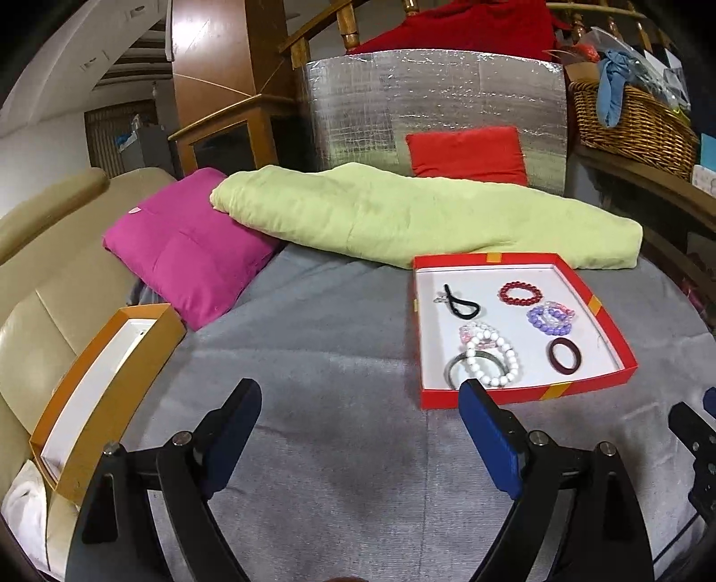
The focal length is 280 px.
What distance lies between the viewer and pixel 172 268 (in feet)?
1.326

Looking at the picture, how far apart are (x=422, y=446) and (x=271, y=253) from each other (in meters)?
0.457

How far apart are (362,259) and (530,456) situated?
0.451 meters

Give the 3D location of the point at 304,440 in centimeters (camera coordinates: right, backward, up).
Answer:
(-4.9, -22.9, -12.3)

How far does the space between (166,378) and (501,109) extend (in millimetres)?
1181

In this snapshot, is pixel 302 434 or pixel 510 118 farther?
pixel 510 118

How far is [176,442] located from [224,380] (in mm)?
270

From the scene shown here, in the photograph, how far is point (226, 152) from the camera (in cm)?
79.6

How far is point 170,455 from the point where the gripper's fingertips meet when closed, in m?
0.092

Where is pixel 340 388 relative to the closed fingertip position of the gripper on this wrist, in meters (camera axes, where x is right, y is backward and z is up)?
(-0.018, -0.148, -0.050)

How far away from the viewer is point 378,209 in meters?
0.458

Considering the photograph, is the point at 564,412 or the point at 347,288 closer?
the point at 564,412

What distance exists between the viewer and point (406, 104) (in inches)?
30.09

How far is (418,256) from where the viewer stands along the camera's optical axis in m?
0.431

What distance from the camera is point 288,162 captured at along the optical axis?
0.883 m

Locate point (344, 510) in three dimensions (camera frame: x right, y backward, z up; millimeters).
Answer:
(-10, -173, -159)

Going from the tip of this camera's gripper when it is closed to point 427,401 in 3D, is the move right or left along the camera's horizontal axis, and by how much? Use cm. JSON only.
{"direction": "right", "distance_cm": 6.3}

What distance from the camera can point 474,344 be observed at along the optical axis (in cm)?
27.6

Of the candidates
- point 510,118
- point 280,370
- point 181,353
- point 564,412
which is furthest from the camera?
point 510,118

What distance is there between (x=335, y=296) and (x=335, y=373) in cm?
15.3

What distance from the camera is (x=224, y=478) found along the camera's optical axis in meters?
0.067

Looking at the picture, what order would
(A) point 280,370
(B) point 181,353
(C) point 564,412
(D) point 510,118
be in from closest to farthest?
(C) point 564,412 → (A) point 280,370 → (B) point 181,353 → (D) point 510,118

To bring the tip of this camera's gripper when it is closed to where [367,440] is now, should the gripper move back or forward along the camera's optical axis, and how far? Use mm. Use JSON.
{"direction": "forward", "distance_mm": 95}

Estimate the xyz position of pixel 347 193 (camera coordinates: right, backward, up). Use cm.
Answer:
(-1.9, -50.4, 22.2)

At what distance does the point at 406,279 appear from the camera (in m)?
0.438

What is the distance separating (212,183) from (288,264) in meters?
0.311

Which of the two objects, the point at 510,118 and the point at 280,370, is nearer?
the point at 280,370
